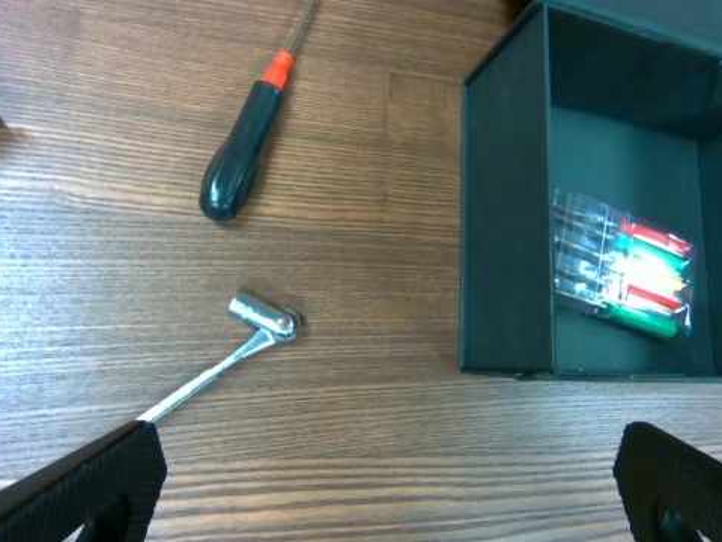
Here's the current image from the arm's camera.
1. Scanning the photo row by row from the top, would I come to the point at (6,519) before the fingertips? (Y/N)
N
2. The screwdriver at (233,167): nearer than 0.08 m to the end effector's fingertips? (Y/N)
N
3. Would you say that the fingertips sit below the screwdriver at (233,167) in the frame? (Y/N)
Y
